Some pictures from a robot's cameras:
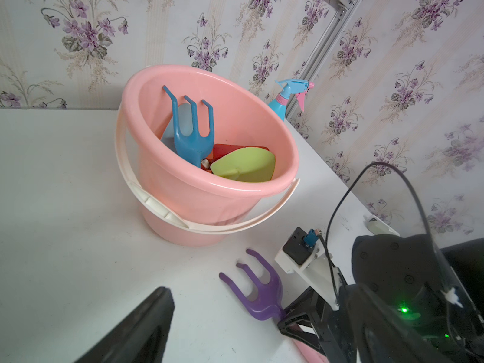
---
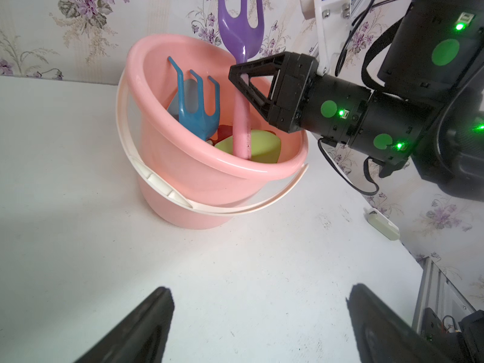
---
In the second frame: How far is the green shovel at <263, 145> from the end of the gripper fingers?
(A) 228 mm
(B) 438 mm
(A) 228 mm
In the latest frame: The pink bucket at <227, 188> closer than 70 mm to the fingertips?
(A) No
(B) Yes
(A) No
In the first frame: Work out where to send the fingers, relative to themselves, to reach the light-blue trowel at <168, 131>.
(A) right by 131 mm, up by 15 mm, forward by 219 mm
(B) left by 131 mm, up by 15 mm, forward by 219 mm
(B) left by 131 mm, up by 15 mm, forward by 219 mm
